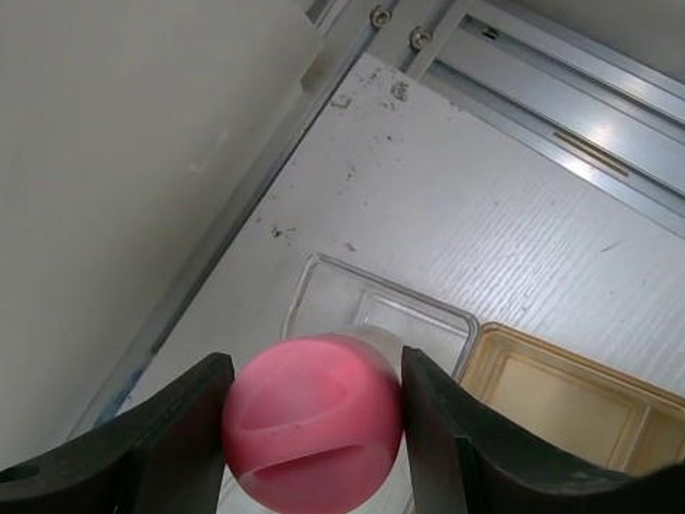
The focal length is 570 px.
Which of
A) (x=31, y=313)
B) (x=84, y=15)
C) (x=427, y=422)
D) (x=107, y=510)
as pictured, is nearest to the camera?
(x=107, y=510)

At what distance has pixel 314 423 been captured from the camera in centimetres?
10.9

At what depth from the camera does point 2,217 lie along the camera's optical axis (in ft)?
0.752

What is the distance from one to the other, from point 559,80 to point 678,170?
74mm

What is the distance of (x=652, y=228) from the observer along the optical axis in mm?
267

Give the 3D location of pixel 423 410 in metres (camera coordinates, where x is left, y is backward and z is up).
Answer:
(-0.015, -0.107, -0.029)

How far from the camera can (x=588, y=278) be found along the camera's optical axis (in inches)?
10.68

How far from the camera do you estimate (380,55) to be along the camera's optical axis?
337 millimetres

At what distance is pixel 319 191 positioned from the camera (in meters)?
0.327

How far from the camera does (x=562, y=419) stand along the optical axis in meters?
0.261

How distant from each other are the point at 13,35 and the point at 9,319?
0.133 m

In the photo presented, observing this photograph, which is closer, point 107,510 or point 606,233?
point 107,510

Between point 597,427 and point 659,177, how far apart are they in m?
0.123

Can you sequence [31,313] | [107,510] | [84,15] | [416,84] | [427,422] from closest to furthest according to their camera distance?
1. [107,510]
2. [427,422]
3. [84,15]
4. [31,313]
5. [416,84]

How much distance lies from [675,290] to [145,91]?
0.252 meters

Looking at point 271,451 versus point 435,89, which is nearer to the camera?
point 271,451

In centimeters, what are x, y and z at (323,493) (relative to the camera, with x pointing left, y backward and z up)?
(0.4, -11.7, -5.0)

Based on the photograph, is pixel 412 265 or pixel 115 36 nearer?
pixel 115 36

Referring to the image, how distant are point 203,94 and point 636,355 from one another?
0.237 meters

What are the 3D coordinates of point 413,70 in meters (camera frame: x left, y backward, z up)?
(-0.040, -0.328, 0.105)

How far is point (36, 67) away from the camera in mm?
205

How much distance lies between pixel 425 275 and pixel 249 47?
144mm

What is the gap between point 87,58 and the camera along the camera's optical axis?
0.720 ft
